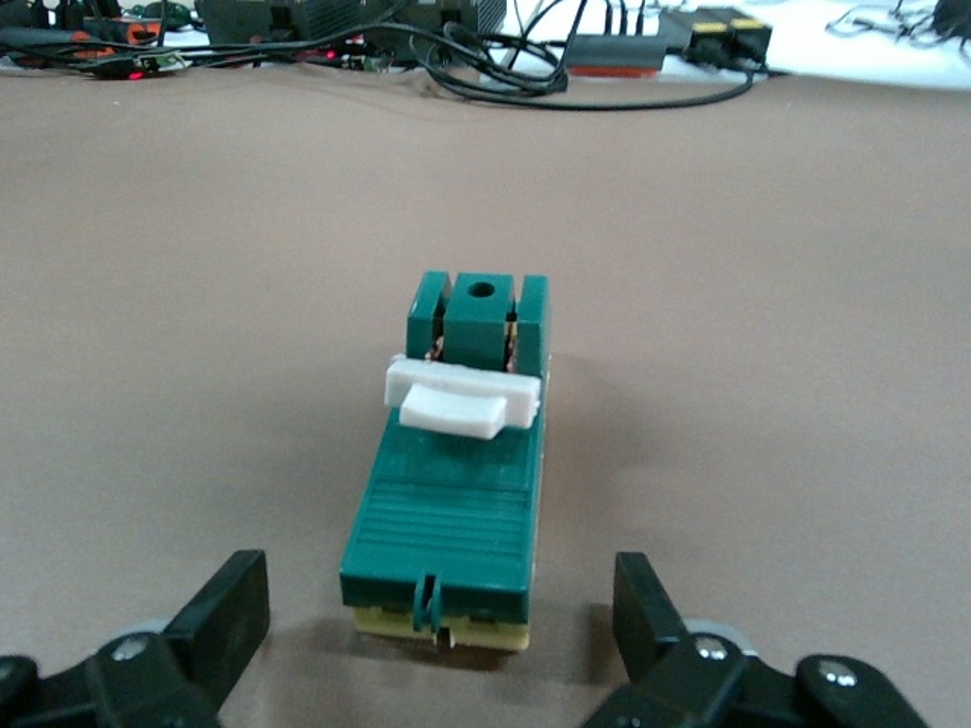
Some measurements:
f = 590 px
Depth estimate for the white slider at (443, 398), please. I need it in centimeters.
14.1 cm
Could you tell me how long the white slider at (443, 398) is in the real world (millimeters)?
37 mm
